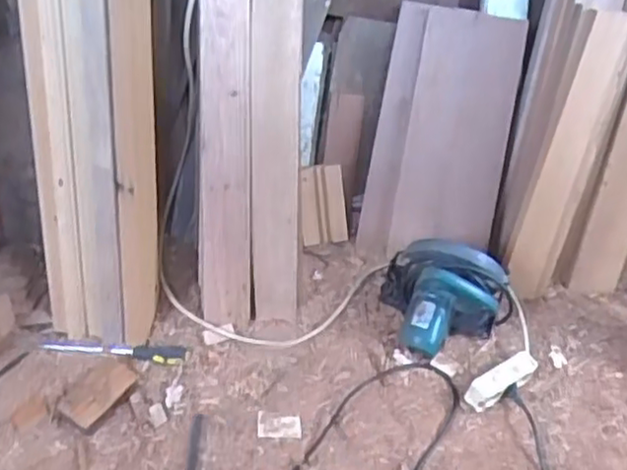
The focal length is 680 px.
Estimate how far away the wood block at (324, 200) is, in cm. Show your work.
Edges: (317, 165), (325, 244)
Physical span ~ 18.2 cm
Span in the image = sqrt((325 - 317)**2 + (244 - 165)**2) = 79 px
Depth = focal length * physical span / span in the image = 680 * 18.2 / 79 = 156.7 cm
